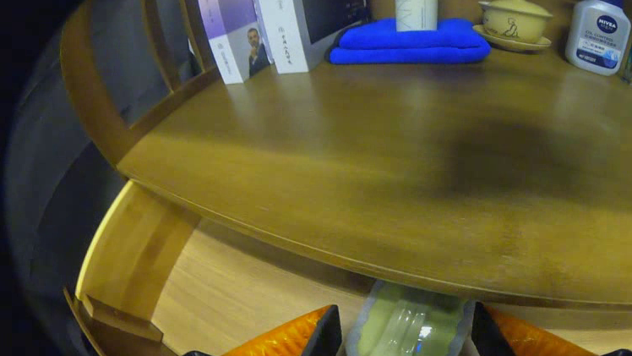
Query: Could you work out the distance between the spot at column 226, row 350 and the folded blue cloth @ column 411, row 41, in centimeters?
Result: ~33.7 cm
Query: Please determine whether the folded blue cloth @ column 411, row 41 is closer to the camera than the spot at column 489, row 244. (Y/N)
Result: N
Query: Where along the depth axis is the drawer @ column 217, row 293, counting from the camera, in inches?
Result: ~9.1 in
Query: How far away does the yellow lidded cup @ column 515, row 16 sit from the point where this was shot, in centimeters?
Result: ~16.3 cm
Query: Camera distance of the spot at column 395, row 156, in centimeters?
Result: ~12.3 cm
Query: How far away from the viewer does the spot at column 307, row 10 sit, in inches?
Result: ~7.8 in
